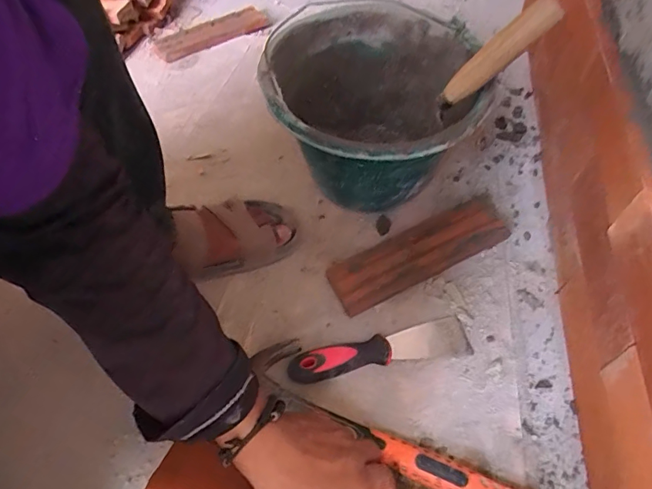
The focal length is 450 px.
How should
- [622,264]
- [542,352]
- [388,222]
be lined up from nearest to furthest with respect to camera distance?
1. [622,264]
2. [542,352]
3. [388,222]

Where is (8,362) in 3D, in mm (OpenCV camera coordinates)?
(-345, 128, 492)

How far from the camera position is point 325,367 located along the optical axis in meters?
0.469

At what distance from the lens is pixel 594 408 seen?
1.432 ft

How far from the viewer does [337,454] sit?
359 millimetres

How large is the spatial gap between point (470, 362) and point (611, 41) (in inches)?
17.39

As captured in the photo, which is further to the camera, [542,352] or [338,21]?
[338,21]

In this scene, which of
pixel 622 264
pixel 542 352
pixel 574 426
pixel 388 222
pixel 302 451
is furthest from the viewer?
pixel 388 222

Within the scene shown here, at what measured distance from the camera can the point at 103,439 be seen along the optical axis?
0.458 meters

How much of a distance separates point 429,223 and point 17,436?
514 millimetres

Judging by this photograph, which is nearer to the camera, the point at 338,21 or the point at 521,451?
the point at 521,451

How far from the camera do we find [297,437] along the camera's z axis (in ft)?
1.149

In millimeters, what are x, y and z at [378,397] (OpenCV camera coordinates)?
(55, 159, 472)

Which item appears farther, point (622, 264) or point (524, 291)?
point (524, 291)

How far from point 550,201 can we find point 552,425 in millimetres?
327

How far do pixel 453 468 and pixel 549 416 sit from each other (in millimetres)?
129

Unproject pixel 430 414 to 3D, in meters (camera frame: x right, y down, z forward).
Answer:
(0.108, 0.174, 0.466)

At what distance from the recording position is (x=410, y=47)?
23.05 inches

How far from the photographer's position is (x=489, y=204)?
0.597 metres

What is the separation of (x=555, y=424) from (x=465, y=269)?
19.1 centimetres

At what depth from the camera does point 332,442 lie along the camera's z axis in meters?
0.368

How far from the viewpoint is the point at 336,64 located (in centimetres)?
59.6

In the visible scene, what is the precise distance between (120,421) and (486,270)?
1.469 feet
